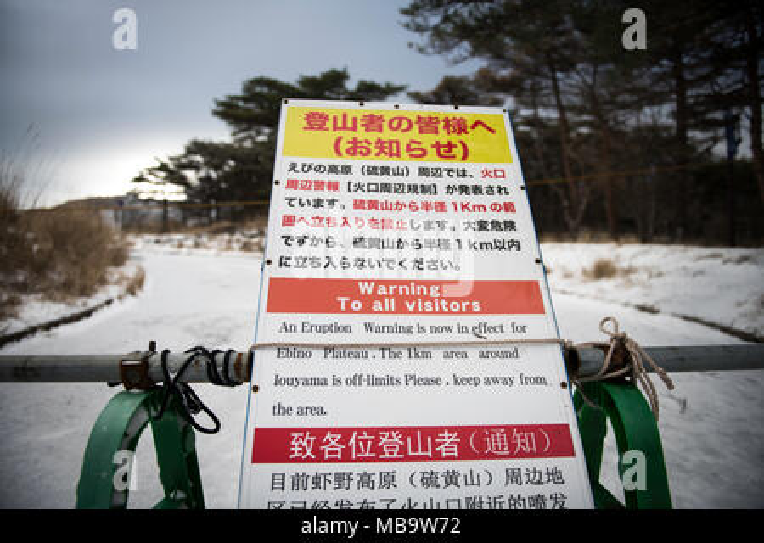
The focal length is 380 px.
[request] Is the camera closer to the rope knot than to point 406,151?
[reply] yes
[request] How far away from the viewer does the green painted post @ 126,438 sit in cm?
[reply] 77.9 centimeters
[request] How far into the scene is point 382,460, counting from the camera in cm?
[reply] 75.2 centimeters
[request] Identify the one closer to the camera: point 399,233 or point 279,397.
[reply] point 279,397
